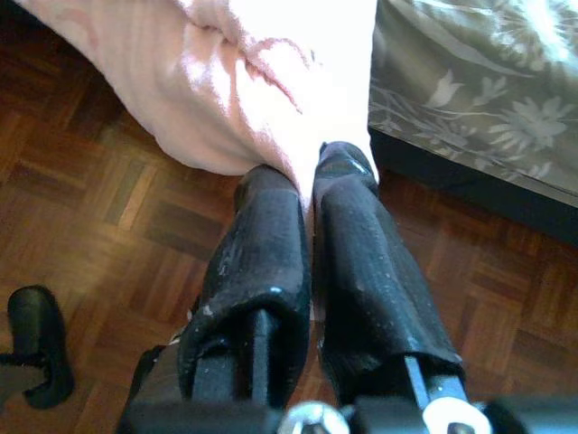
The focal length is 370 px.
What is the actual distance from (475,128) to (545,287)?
1.861 ft

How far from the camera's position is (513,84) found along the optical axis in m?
0.395

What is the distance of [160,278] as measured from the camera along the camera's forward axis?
0.672m

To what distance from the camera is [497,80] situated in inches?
15.57

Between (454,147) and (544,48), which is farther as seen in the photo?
(454,147)

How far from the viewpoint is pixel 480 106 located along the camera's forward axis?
434 millimetres

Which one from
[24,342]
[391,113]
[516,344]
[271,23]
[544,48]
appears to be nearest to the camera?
[271,23]

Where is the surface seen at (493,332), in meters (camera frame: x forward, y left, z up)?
(0.794, -0.463, -0.262)

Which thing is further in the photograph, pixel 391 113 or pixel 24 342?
pixel 24 342

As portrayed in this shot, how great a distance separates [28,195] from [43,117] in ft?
0.483

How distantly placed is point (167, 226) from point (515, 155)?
584 millimetres

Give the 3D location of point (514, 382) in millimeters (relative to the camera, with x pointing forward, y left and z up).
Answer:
(786, -504, -371)

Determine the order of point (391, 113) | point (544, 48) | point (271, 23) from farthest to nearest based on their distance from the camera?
1. point (391, 113)
2. point (544, 48)
3. point (271, 23)

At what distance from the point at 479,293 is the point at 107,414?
788 mm

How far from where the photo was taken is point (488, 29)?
35.4cm

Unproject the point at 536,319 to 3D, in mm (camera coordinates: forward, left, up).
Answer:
(808, -571, -238)

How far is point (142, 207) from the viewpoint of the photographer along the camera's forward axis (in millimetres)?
676

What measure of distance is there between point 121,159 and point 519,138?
0.650 m

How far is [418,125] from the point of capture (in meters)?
0.500

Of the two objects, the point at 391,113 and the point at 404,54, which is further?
the point at 391,113

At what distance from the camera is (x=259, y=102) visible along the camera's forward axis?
0.080m

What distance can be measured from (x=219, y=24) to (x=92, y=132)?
0.687 m

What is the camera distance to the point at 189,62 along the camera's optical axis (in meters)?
0.090
